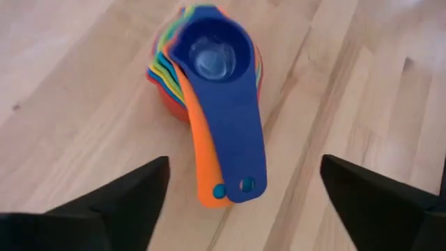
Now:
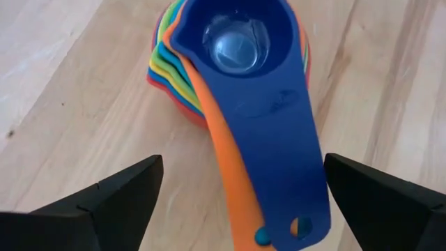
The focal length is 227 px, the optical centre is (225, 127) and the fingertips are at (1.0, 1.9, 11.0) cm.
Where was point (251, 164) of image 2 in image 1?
[218, 141]
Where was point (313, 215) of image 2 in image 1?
[256, 178]
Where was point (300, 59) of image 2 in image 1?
[254, 75]
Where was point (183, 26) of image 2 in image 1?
[178, 44]
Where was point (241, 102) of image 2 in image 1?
[213, 99]
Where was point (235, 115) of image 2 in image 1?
[209, 108]
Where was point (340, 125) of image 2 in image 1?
[285, 128]
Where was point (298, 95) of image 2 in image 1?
[251, 99]
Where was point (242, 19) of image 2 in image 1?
[218, 42]
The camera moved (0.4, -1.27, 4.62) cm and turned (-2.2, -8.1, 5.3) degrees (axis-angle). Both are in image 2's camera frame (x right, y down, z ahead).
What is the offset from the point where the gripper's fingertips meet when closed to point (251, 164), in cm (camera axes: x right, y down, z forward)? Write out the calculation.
Same point in image 1: (218, 141)
Lens distortion: small
Corrected for the turn = (218, 141) rotated by (2.2, 8.1, -5.3) degrees = (251, 131)
Disparity in y = 131 - 164 = -33 px
Pixels from centre = 131 - 127 = 4 px
Depth = (focal length * move down - pixels from centre * move ahead) / disparity = (227 * (-1.27) - 4 * 4.62) / (-33) = (-288.29 - 18.48) / (-33) = -306.77 / (-33) = 9.3 cm
Right of the camera = (x - centre x) * depth / focal length = (251 - 225) * 9.3 / 227 = 1.1 cm
Down from the camera = (y - centre y) * depth / focal length = (164 - 127) * 9.3 / 227 = 1.5 cm
Offset = (right, down, depth) - fingertips = (1.1, 1.5, 9.3) - (1.0, 1.9, 11.0) = (0.1, -0.4, -1.7) cm
Would closing now pinch that exact spot? yes
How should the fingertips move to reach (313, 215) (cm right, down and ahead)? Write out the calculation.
Same point in image 1: (256, 178)
Lens distortion: small
Corrected for the turn = (256, 178) rotated by (2.2, 8.1, -5.3) degrees = (293, 166)
Disparity in y = 166 - 215 = -49 px
Pixels from centre = 166 - 127 = 39 px
Depth = (focal length * move down - pixels from centre * move ahead) / disparity = (227 * (-1.27) - 39 * 4.62) / (-49) = (-288.29 - 180.18) / (-49) = -468.47 / (-49) = 9.6 cm
Right of the camera = (x - centre x) * depth / focal length = (313 - 225) * 9.6 / 227 = 3.7 cm
Down from the camera = (y - centre y) * depth / focal length = (215 - 127) * 9.6 / 227 = 3.7 cm
Offset = (right, down, depth) - fingertips = (3.7, 3.7, 9.6) - (1.0, 1.9, 11.0) = (2.7, 1.8, -1.4) cm
Would closing now pinch that exact spot? maybe
